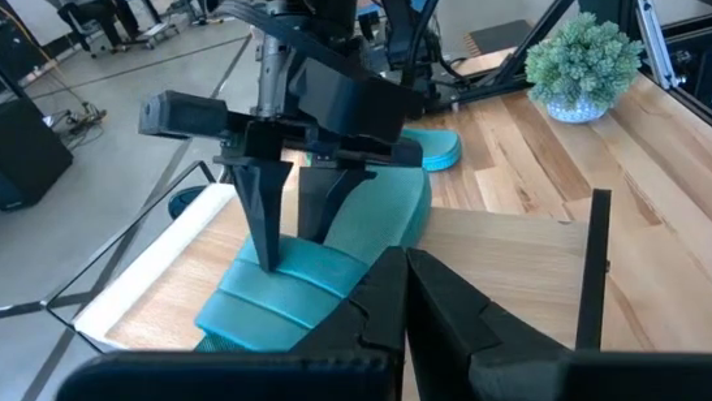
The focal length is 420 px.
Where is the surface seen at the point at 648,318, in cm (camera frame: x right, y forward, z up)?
(26.5, 36.9, -10.7)

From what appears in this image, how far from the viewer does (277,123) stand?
26.0 cm

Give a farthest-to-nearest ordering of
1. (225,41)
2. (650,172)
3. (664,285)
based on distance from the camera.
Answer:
(225,41) → (650,172) → (664,285)

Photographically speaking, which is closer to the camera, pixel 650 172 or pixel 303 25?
pixel 303 25

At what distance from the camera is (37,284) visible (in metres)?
2.354

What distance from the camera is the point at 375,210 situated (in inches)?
12.84

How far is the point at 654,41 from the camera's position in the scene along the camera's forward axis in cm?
62.2

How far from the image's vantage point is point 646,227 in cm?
44.5

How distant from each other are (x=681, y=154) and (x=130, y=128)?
4074 mm

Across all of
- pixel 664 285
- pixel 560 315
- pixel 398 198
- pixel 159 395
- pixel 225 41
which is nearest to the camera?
pixel 159 395

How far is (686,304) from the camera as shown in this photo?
0.370 metres

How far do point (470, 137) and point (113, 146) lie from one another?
3.639m

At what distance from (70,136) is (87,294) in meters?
2.520

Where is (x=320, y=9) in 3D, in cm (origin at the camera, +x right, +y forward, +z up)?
(-2.1, 25.2, 11.5)

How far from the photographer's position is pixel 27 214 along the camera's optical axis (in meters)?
3.044

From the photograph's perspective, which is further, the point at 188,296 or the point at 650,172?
the point at 650,172

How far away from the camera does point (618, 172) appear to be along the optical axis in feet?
1.702

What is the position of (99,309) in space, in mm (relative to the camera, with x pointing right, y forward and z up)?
(-226, 379, -96)

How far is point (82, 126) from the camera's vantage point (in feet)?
13.410

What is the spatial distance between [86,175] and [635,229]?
12.138ft

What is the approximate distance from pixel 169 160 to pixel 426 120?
273.8 centimetres

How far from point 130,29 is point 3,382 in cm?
492.8
